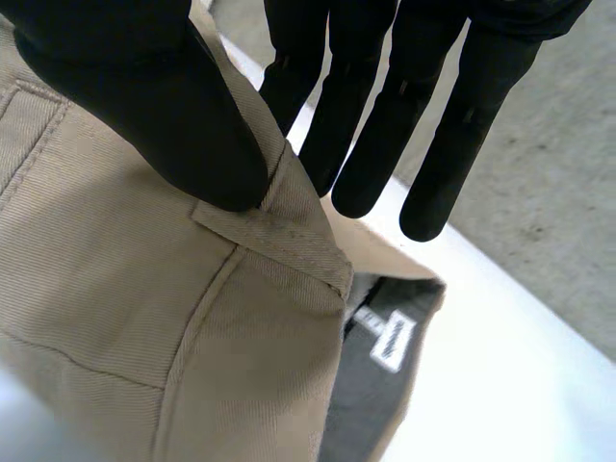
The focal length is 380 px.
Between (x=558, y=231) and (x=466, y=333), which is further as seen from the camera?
(x=558, y=231)

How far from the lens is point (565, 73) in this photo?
1.656 ft

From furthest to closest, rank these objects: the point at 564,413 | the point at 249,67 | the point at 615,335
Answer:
1. the point at 249,67
2. the point at 615,335
3. the point at 564,413

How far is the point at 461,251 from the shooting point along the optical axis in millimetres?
532

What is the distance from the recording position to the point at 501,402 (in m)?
0.28

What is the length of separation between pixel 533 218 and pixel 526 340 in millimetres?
222

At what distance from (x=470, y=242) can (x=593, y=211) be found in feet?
0.53

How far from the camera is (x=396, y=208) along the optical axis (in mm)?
537

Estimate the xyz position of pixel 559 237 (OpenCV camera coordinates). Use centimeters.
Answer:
(35.9, 1.3, 52.9)

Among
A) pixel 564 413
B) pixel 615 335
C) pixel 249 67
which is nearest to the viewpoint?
pixel 564 413

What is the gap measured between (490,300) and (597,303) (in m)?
0.20

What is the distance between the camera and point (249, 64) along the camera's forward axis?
739 millimetres

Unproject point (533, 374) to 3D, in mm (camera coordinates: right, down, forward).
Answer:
(205, 132, 337)

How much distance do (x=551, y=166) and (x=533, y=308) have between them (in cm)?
19.9

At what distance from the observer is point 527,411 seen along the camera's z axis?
28.4 centimetres

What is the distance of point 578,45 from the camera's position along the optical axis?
49.4 cm

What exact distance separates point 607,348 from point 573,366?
0.530 feet

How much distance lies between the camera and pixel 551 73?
0.51 metres

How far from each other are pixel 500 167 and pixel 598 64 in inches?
6.62

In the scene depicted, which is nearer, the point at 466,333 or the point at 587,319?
the point at 466,333

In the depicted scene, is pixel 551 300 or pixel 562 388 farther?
pixel 551 300

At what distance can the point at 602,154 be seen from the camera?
49.3 centimetres

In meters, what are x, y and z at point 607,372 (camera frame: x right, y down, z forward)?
(0.370, 0.177, 0.459)
